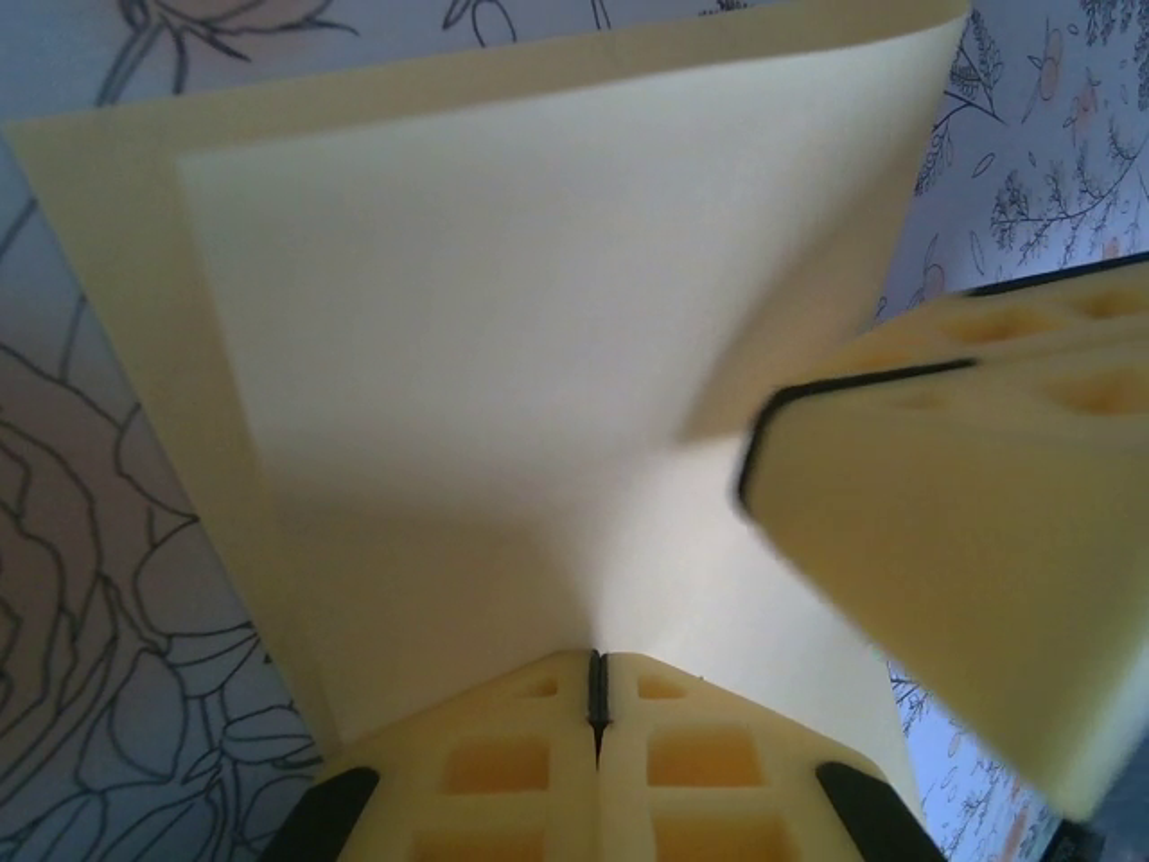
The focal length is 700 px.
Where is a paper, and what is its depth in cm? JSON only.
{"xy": [453, 318], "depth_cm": 6.9}
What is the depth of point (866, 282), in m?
0.121
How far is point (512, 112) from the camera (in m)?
0.069
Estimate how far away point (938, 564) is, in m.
0.061
